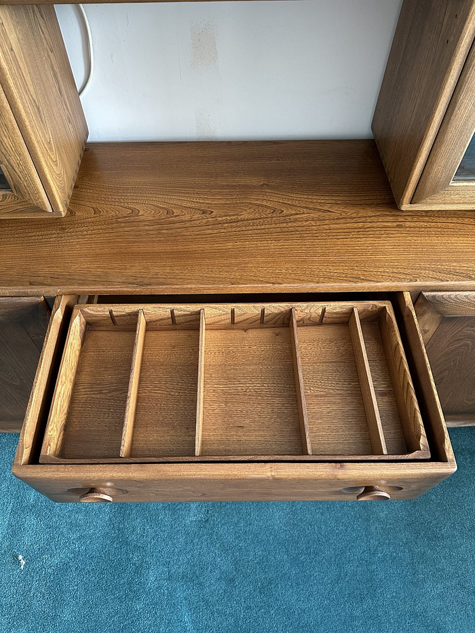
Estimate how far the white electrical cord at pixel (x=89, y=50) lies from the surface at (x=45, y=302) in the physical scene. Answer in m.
0.49
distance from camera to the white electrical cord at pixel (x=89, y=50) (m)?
1.32
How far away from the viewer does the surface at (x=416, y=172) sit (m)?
1.23
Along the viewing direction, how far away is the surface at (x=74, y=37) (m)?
1.31
